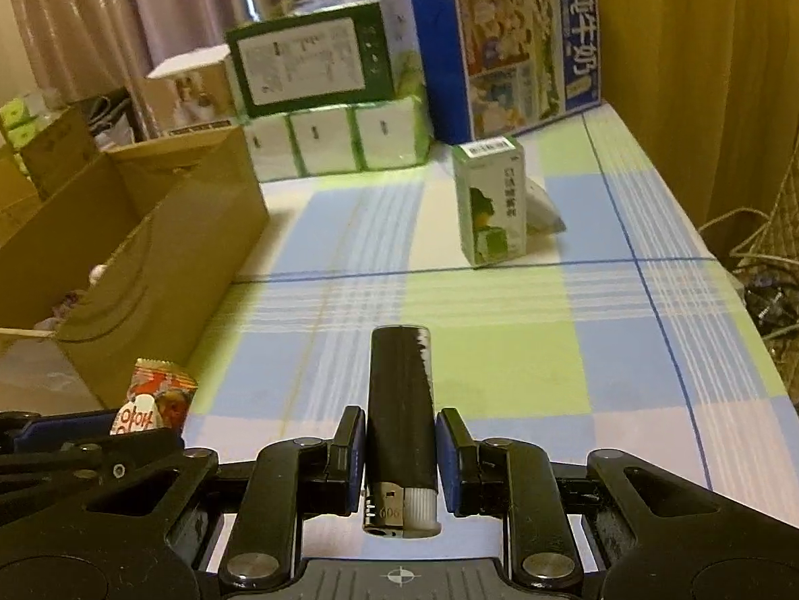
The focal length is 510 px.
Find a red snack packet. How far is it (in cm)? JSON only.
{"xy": [163, 391], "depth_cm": 19.4}
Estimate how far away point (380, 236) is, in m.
0.54
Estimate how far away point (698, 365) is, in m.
0.35
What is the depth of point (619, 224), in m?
0.50
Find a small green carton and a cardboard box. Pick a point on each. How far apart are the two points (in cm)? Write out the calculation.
Small green carton: pixel (489, 168), depth ≈ 41.2 cm
Cardboard box: pixel (174, 210), depth ≈ 41.0 cm
Difference across the image ≈ 27.5 cm
Depth difference = 41.2 - 41.0 = 0.2 cm
Distance = √(difference across the image² + depth difference²) = √(27.5² + 0.2²) = 27.5 cm
